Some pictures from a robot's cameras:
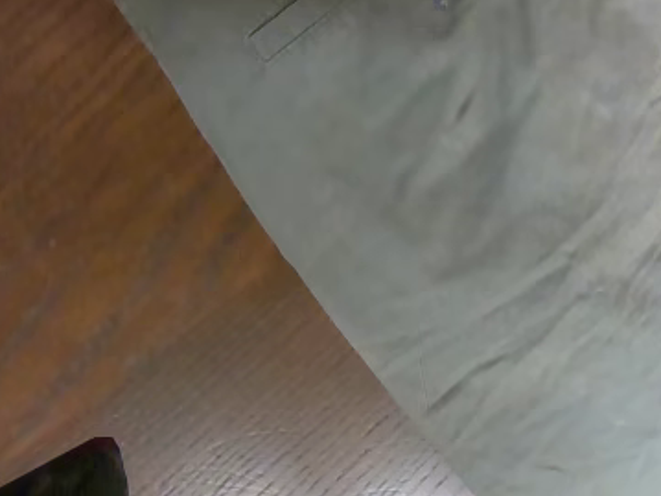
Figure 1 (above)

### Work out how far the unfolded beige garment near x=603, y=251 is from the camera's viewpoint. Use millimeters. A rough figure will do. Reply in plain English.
Approximately 254 millimeters.

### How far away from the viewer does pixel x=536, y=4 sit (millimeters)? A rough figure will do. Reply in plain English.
Around 231 millimeters.

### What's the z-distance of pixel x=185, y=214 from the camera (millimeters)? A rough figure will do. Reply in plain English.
The depth is 261 millimeters.

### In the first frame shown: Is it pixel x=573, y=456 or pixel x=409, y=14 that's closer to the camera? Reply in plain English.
It looks like pixel x=409, y=14 is nearer.

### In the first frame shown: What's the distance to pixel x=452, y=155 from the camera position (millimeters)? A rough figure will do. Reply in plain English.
I'd estimate 236 millimeters.

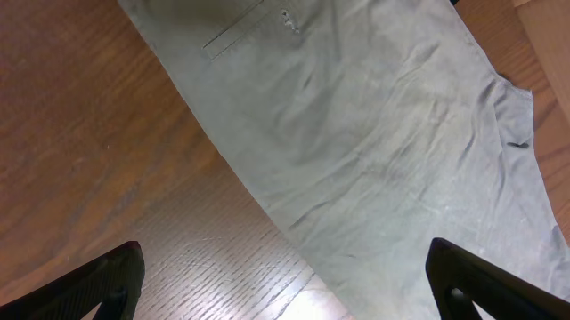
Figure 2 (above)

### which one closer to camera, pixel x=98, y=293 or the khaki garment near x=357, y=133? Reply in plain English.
Pixel x=98, y=293 is the nearer one.

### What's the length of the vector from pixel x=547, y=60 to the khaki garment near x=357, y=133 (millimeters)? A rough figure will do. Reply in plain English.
Approximately 259 millimeters.

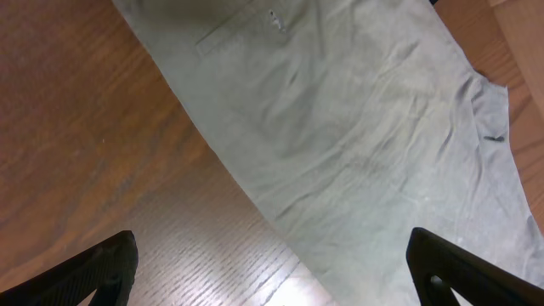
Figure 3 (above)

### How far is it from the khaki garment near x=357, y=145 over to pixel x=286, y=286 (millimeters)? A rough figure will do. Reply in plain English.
Approximately 164 millimeters.

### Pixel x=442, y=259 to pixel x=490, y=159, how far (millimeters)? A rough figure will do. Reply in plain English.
329 millimeters or so.

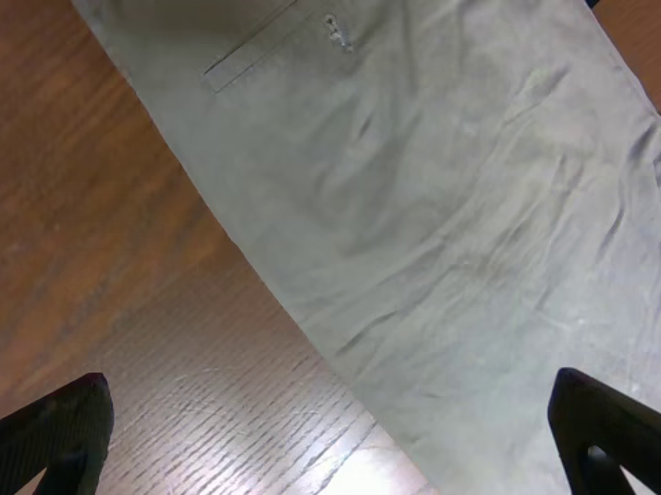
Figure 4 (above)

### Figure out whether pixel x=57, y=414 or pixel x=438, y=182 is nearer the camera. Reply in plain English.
Closer: pixel x=57, y=414

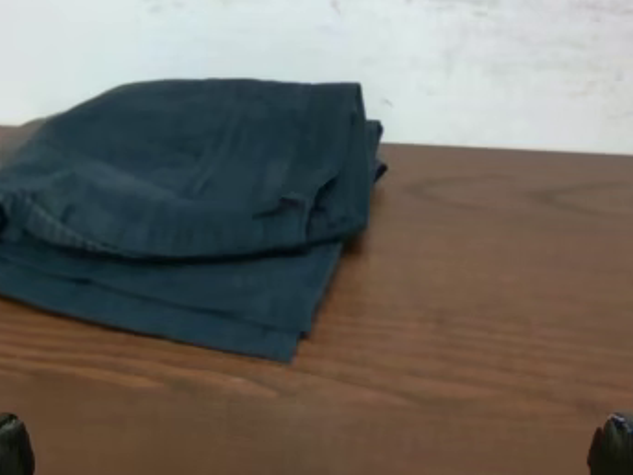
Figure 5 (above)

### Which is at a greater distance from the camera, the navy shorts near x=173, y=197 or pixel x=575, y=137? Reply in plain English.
It's pixel x=575, y=137.

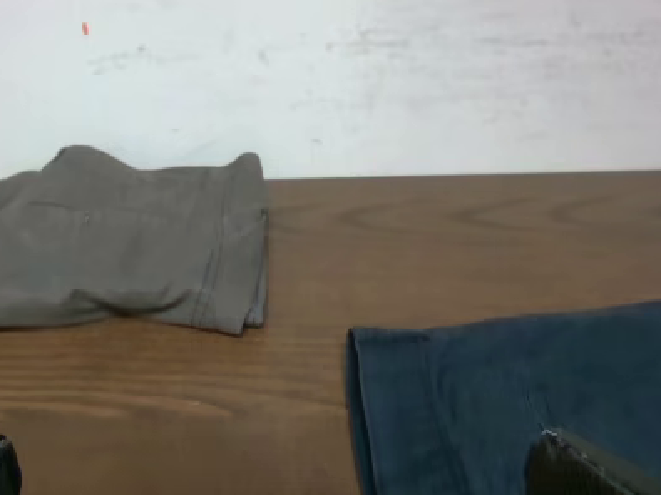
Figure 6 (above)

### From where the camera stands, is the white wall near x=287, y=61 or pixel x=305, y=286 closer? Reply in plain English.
The closer one is pixel x=305, y=286.

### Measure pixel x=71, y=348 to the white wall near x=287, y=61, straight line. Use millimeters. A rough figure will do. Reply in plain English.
roughly 338 millimeters

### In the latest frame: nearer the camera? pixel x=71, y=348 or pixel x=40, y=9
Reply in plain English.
pixel x=71, y=348

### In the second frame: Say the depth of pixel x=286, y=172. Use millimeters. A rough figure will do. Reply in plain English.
255 millimeters, roughly.

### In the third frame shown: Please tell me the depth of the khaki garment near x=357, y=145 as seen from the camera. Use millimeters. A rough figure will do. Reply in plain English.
The camera is 269 millimeters from the khaki garment near x=357, y=145.

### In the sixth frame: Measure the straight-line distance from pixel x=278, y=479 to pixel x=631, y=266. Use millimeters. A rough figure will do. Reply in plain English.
roughly 345 millimeters

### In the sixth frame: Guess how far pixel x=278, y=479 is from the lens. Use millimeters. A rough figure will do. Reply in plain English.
Maybe 274 millimeters.

